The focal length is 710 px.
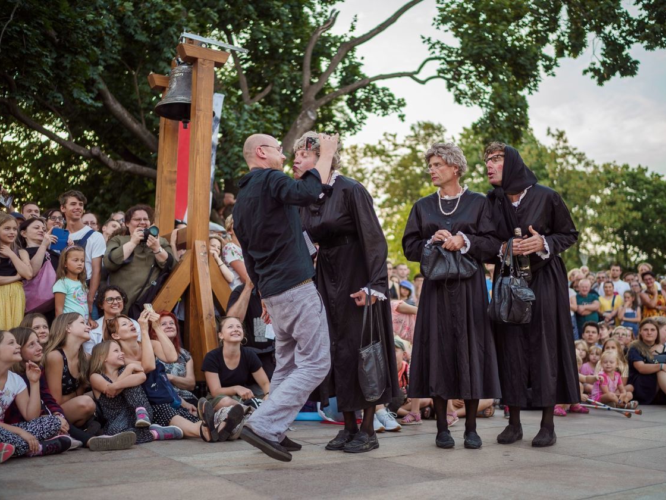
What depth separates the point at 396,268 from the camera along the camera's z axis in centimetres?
1248

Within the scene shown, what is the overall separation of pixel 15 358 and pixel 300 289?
6.87ft

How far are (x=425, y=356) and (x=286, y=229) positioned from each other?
145 cm

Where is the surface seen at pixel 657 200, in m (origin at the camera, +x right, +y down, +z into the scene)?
(23.28, -3.51, 50.47)

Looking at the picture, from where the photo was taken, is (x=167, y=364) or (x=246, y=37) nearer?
(x=167, y=364)

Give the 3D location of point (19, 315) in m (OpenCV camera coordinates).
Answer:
(-2.72, 0.57, 6.20)

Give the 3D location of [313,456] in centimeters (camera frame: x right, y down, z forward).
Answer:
(-12, 133, 458)

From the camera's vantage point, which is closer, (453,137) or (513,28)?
(513,28)

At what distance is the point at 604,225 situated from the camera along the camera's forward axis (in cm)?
3847

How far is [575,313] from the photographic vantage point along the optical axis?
36.1 feet

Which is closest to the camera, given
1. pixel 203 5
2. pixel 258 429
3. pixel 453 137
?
pixel 258 429

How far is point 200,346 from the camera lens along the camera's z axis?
267 inches

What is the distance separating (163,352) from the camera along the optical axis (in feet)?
20.5

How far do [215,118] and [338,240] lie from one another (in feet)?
11.6

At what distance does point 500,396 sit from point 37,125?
11639 mm

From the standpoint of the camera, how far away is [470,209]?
5.07 m

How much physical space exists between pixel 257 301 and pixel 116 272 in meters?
1.39

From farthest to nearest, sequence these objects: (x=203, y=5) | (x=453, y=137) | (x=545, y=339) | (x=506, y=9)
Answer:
(x=453, y=137)
(x=506, y=9)
(x=203, y=5)
(x=545, y=339)

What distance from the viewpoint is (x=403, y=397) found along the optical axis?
18.6 feet

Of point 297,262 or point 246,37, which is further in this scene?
point 246,37

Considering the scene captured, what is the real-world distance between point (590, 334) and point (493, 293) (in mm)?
4767

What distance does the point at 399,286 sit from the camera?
10720 millimetres

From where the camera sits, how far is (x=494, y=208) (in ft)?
17.2
